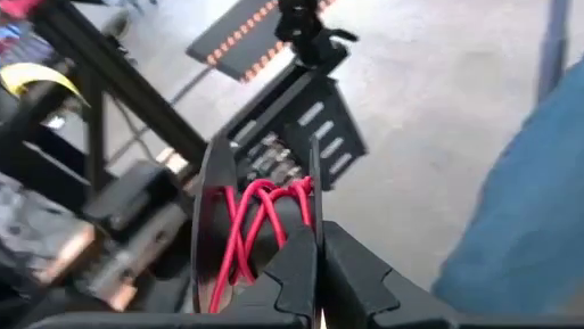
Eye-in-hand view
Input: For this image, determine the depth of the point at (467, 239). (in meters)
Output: I'd say 0.529 m.
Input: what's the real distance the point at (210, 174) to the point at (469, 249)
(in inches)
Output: 19.6 in or so.
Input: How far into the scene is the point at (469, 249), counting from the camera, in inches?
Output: Looks like 20.3 in.
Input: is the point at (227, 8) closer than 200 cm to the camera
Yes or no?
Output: no
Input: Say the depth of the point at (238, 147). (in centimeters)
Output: Its depth is about 56.0 cm.
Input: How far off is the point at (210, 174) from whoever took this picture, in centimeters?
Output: Its depth is about 11.8 cm.
